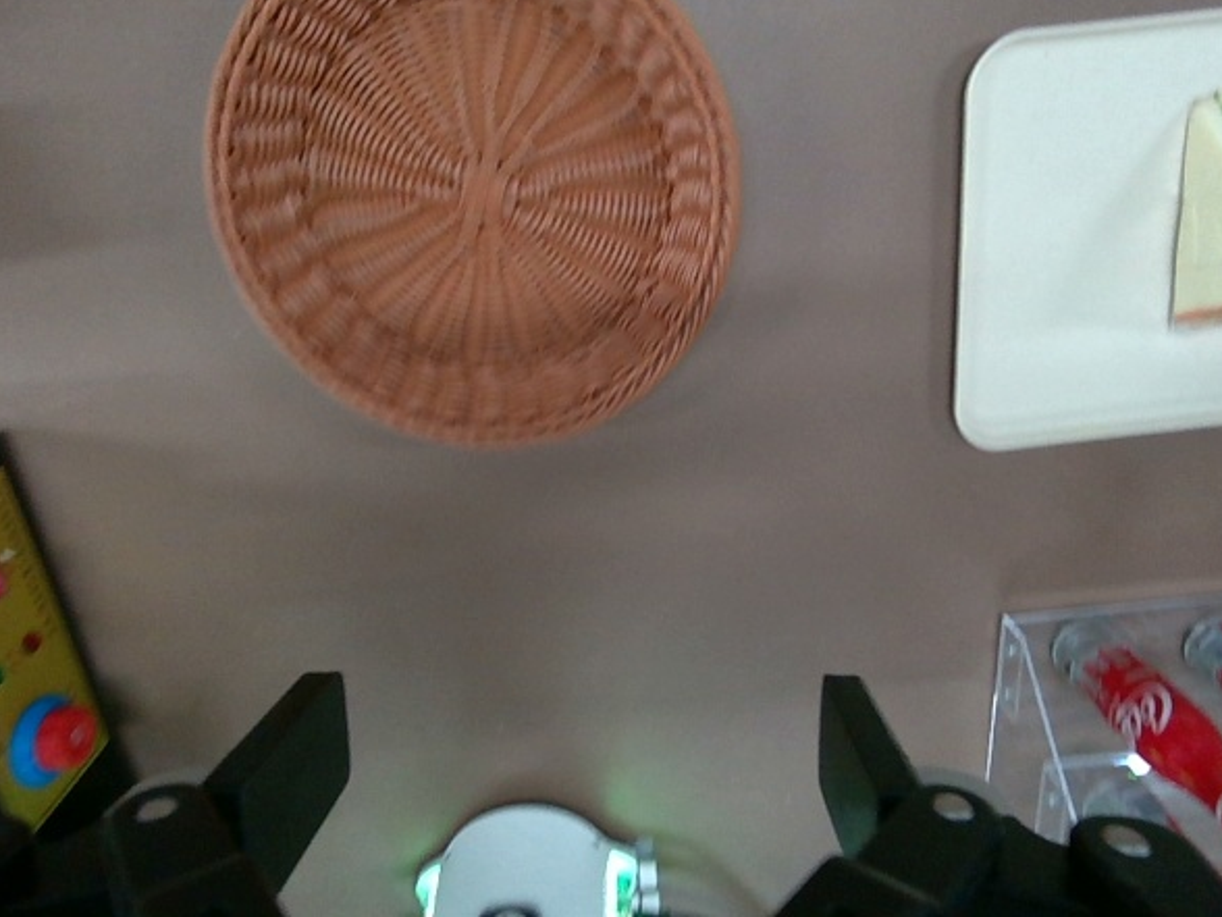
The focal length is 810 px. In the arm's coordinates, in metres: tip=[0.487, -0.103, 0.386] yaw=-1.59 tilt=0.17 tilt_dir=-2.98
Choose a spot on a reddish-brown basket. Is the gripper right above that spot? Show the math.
Reddish-brown basket: at (470, 146)
Going straight down, the gripper lands at: (608, 321)
Offset right in the image ≈ -0.078 m
Offset up in the image ≈ 0.106 m
Image right, in the arm's axes = (cos(yaw), sin(yaw)) = (cos(-1.59), sin(-1.59)) = (-0.019, -1.000)
Image up, in the arm's axes = (-sin(yaw), cos(yaw)) = (1.000, -0.019)
Move = offset right × image right + offset up × image up = -0.078 × (-0.019, -1.000) + 0.106 × (1.000, -0.019) = (0.107, 0.076) m
Target = tip + move = (0.487, -0.103) + (0.107, 0.076) = (0.594, -0.027) m
Distance to move = √(0.107² + 0.076²) = 0.131 m
Lined up (within 0.02 m)? 0.131 ≥ 0.02, so no
